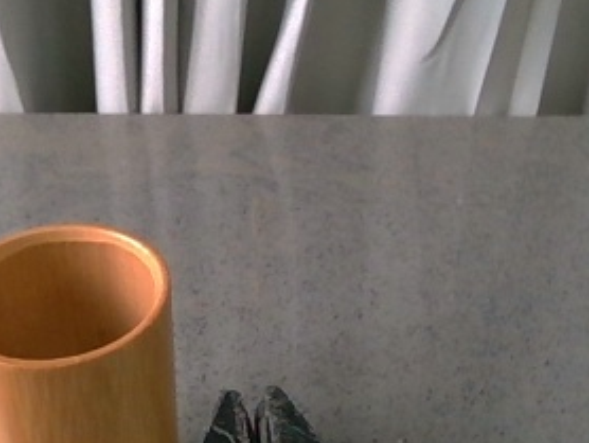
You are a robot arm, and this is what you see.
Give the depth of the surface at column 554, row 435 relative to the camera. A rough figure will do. 17 inches
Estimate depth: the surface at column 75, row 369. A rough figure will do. 10 inches
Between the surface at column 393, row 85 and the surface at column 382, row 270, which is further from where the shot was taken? the surface at column 393, row 85
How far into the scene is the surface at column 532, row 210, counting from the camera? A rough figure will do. 23 inches
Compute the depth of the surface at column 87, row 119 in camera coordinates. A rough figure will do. 26 inches
